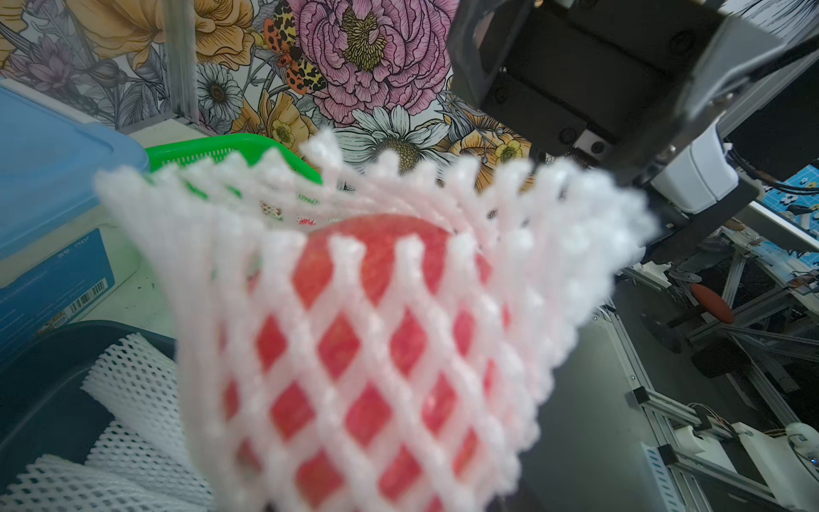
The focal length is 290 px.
fingertips → the blue rectangular label @ (61, 286): 16 inches.
